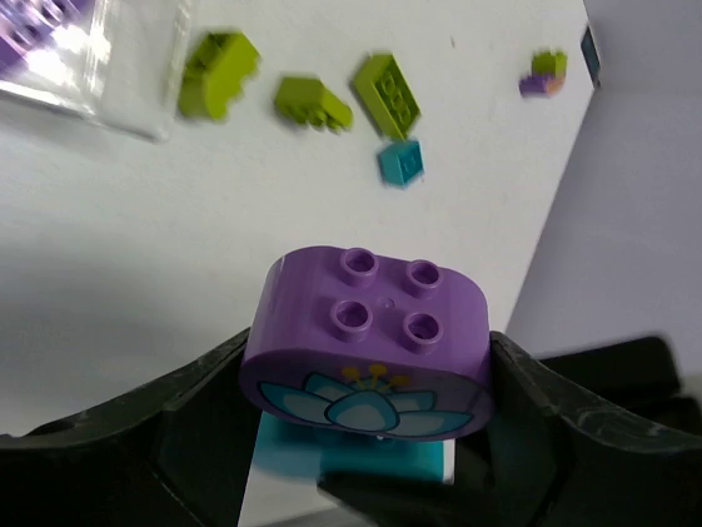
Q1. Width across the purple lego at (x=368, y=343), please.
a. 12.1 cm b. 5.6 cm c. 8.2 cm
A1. b

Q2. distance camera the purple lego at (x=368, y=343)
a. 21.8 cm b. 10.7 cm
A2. b

